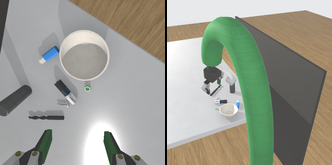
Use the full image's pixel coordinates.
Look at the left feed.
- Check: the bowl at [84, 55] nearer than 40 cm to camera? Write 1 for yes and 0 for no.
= 1
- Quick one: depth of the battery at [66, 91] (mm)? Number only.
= 255
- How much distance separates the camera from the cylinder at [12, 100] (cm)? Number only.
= 23
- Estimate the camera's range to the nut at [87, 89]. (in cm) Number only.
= 26
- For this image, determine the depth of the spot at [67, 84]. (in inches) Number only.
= 10
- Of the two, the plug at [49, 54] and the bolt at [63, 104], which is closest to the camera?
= plug
